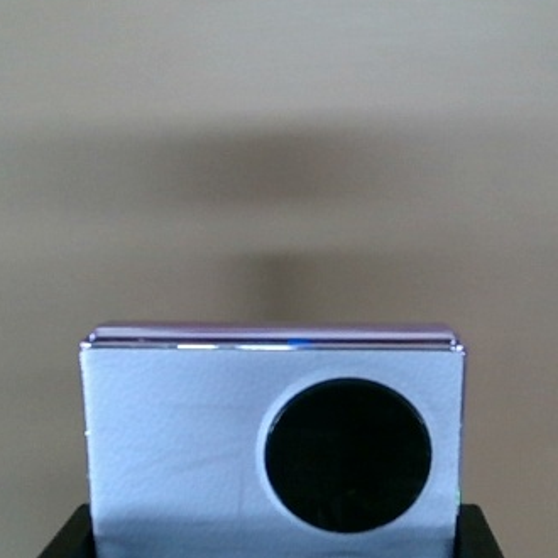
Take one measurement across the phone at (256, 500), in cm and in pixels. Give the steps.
Actual size ≈ 7.5 cm
Opposite edges: (90, 500), (459, 500)
Size in pixels = 459 − 90 = 369 px
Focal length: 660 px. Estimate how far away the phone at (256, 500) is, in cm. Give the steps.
Depth = focal length × actual size ÷ size in pixels = 660 × 7.5 ÷ 369 = 13.4 cm
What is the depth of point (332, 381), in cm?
12.7
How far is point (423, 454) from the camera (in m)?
0.13
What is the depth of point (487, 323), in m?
0.27
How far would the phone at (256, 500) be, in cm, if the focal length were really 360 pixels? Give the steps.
Depth = focal length × actual size ÷ size in pixels = 360 × 7.5 ÷ 369 = 7.3 cm
